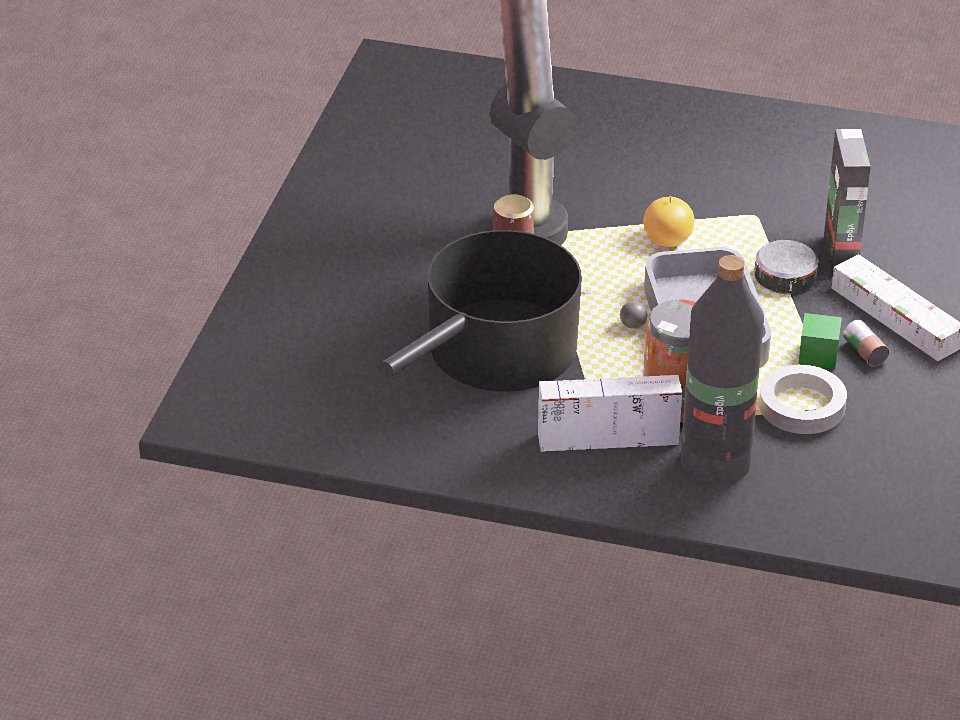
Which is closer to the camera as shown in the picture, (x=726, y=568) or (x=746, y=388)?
(x=746, y=388)

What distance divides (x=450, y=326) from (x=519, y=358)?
0.111 m

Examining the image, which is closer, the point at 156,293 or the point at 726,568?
the point at 726,568

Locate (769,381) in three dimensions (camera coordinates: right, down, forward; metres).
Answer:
(0.372, 0.028, 3.458)

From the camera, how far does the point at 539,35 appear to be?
350.4 cm

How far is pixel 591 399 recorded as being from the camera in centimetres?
333.7

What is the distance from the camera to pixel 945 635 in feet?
14.180

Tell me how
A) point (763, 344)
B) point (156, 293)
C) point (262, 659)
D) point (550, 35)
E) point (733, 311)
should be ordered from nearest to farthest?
1. point (733, 311)
2. point (763, 344)
3. point (262, 659)
4. point (156, 293)
5. point (550, 35)

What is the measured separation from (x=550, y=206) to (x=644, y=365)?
379 mm

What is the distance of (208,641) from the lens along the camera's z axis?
14.111 feet

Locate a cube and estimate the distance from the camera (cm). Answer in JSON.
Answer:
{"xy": [819, 340], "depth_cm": 349.3}

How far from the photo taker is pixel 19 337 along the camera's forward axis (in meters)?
4.908

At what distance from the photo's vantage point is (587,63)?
564.2 centimetres

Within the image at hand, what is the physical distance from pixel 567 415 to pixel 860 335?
1.439 feet

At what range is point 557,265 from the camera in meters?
3.551

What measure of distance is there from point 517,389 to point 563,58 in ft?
7.497

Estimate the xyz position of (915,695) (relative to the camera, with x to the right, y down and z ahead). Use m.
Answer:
(0.683, 0.526, 4.217)

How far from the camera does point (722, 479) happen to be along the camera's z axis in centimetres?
333.3
